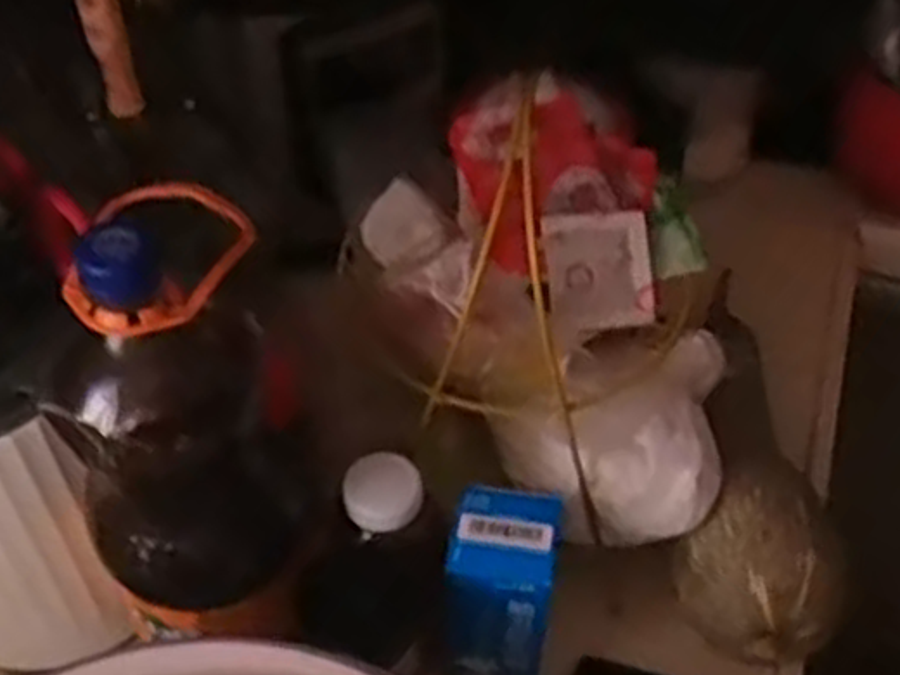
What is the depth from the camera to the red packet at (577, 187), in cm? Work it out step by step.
Edge pixels: (459, 113), (672, 316)
Actual size across the line of sight ≈ 16.8 cm
Size in pixels = √((672 - 459)² + (316 - 113)²) = 294 px
Focal length ≈ 1180 px
Distance = focal length × actual size / size in pixels = 1180 × 16.8 / 294 = 67.4 cm
